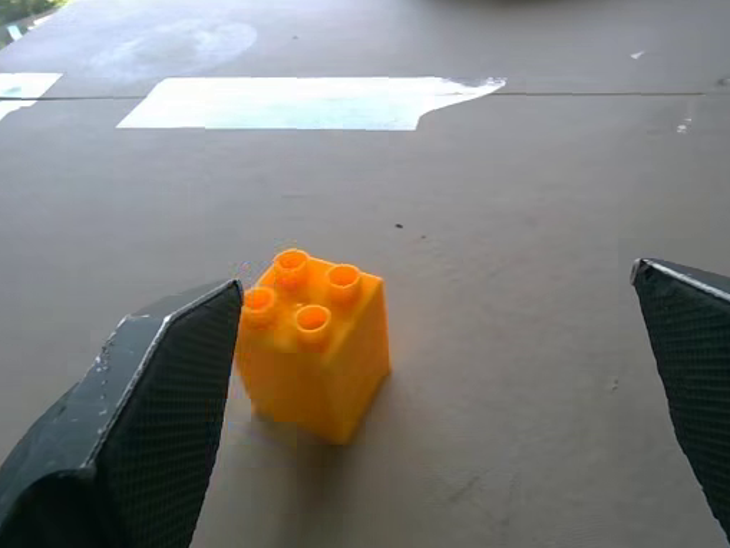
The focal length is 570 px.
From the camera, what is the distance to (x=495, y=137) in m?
0.25

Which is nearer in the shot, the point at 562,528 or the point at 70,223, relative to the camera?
the point at 562,528

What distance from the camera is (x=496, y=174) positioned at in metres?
0.23

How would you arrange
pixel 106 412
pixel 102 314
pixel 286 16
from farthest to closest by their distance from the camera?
1. pixel 286 16
2. pixel 102 314
3. pixel 106 412

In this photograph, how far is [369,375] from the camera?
14.7 cm

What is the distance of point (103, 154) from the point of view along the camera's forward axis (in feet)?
0.90

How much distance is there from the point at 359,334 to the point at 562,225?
3.98 inches

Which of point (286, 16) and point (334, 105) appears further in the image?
point (286, 16)

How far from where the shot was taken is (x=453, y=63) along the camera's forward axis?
315 mm

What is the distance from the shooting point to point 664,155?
8.94 inches

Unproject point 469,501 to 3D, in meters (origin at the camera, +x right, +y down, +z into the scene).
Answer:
(0.024, 0.051, 0.128)

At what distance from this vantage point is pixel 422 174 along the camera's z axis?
0.23 metres

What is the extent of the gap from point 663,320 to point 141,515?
3.22 inches

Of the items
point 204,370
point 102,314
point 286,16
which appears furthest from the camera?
point 286,16

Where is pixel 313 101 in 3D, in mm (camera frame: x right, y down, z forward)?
(-27, -91, 298)

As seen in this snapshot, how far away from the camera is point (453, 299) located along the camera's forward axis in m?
0.18

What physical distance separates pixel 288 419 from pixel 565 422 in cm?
7.0

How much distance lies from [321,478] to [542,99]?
21.5 cm

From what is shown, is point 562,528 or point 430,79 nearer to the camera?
point 562,528

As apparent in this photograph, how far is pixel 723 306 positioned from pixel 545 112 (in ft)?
0.68

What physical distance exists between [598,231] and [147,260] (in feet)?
0.53

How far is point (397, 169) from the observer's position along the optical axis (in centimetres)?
23.8

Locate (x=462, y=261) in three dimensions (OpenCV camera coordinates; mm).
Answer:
(32, -4, 189)
